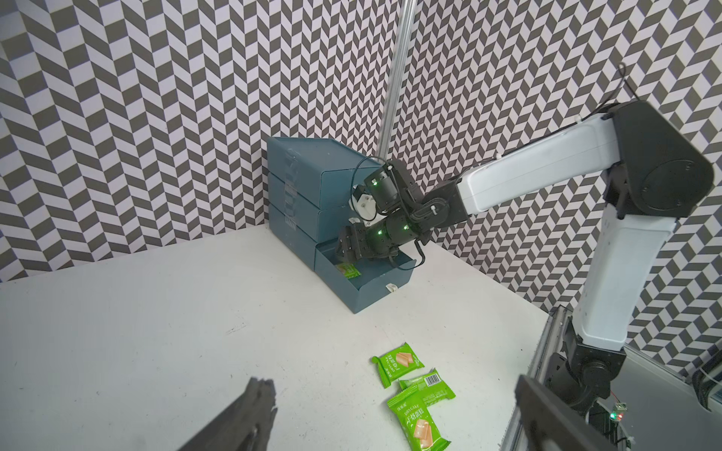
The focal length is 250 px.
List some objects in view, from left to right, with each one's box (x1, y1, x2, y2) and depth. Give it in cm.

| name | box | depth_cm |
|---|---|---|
| blue drawer box | [267, 137, 380, 209] | 48.3 |
| blue drawer box | [269, 204, 317, 271] | 60.9 |
| blue drawer box | [315, 242, 416, 313] | 50.0 |
| green snack packet | [372, 343, 424, 388] | 43.7 |
| green snack packet | [387, 384, 450, 451] | 34.7 |
| green snack packet | [399, 369, 455, 406] | 40.9 |

